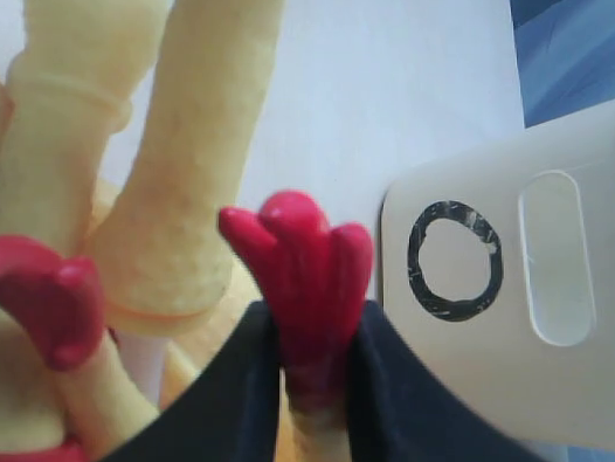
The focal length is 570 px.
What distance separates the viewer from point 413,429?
7.3cm

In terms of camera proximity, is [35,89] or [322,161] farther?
[322,161]

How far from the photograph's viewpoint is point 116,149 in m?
0.232

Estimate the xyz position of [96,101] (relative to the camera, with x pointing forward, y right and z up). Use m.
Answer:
(0.148, -0.054, 0.034)

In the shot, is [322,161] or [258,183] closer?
[258,183]

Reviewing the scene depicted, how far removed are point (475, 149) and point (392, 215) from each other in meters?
0.062

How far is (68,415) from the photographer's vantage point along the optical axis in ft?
0.436

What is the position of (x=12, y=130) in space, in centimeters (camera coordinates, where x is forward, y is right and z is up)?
(14.9, -7.6, 2.6)

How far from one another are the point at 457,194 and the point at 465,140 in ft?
0.563

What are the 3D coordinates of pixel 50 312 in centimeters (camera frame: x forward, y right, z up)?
(11.3, -4.9, -1.5)

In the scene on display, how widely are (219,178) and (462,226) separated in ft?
0.656

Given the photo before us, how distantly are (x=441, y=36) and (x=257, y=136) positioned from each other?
253mm

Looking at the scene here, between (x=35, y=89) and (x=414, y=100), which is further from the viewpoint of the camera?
(x=414, y=100)

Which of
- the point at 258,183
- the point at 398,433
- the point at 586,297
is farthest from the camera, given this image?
the point at 258,183

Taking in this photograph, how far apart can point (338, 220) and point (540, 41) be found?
728mm

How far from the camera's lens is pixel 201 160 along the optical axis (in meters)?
0.133

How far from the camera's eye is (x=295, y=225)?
92mm

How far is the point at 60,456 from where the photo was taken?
13.0 centimetres

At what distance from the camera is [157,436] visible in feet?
0.242

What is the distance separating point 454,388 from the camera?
30.1 cm

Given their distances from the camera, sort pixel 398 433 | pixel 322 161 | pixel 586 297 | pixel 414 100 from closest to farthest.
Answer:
pixel 398 433 < pixel 586 297 < pixel 322 161 < pixel 414 100

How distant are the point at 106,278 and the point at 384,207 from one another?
0.783 ft

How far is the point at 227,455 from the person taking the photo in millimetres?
68
